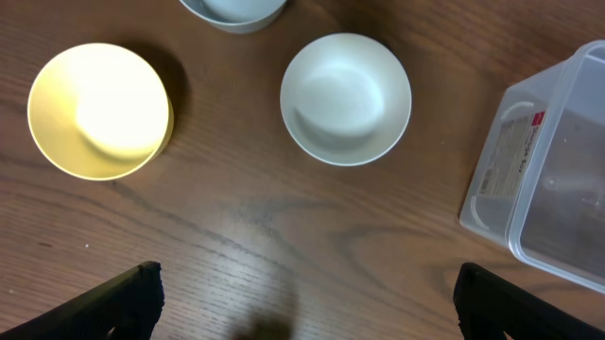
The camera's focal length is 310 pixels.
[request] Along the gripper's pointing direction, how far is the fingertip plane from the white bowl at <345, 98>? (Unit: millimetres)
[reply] 250 millimeters
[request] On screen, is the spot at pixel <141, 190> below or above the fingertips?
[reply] above
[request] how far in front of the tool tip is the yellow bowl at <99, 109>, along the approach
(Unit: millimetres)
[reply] 230 millimeters
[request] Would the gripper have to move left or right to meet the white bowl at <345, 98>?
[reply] right
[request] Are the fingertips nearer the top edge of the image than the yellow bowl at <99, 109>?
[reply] no
